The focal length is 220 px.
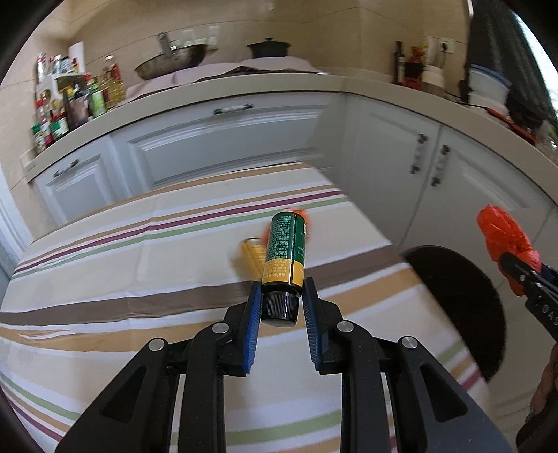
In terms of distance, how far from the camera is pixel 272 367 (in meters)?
0.139

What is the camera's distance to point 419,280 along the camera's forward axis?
0.189 metres

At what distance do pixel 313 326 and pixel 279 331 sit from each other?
9.4 centimetres

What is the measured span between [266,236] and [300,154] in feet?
1.929

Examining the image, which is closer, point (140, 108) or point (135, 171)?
point (140, 108)

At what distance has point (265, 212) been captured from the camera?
0.932ft

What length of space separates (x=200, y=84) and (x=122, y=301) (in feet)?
1.850

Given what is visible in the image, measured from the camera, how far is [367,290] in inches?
7.38

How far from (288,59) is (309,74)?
0.190 metres

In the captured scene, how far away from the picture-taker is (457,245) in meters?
0.422

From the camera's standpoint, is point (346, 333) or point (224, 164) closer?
point (346, 333)

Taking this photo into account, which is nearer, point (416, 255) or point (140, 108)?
point (416, 255)

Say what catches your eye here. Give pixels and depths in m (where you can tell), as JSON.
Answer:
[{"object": "striped table", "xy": [105, 272], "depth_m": 0.202}, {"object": "bin", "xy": [464, 296]}]

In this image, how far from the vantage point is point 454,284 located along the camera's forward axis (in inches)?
12.36

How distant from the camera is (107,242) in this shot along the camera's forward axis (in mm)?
245

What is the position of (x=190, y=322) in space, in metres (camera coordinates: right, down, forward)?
(-0.081, 0.078, 0.167)

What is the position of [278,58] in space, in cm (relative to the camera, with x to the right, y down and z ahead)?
(-1.5, -66.6, 61.0)

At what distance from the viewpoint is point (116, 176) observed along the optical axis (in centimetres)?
51.2
